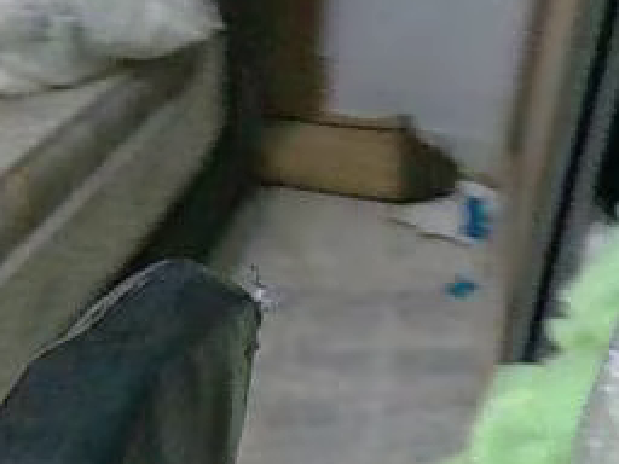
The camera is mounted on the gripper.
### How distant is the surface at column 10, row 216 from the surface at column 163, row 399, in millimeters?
857 millimeters

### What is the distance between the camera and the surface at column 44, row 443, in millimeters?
68 millimeters

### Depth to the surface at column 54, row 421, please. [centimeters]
7 centimeters

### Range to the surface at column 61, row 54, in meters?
1.10 meters

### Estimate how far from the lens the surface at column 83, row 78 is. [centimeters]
112 centimeters

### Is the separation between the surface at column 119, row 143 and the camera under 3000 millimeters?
yep

